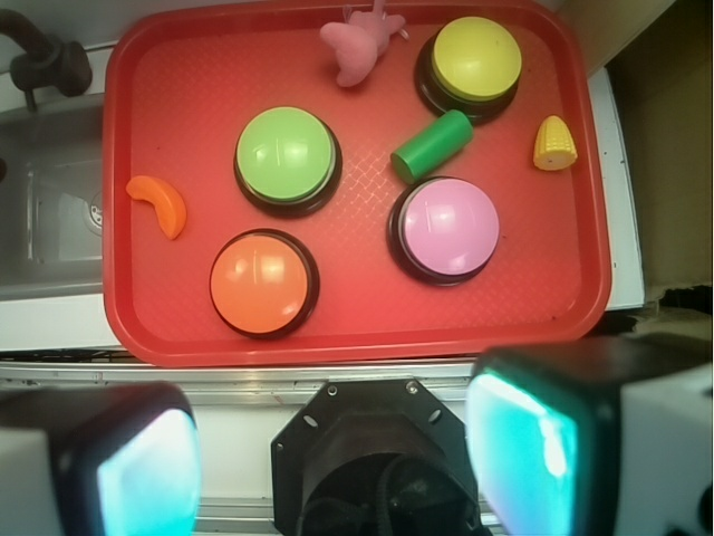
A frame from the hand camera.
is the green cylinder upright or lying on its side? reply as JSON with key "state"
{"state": "lying on its side"}

What is the depth value of the pink button at (449,229)? Tell me briefly.
About 27.4 cm.

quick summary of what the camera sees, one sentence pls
A red tray holding four colored dome buttons, a green cylinder, a pink toy and small orange and yellow toy pieces, with a sink to the left and the gripper at the bottom.

i need the depth for the green cylinder at (434,146)
Tell me briefly.
It's 28.0 cm away.

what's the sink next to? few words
the red tray

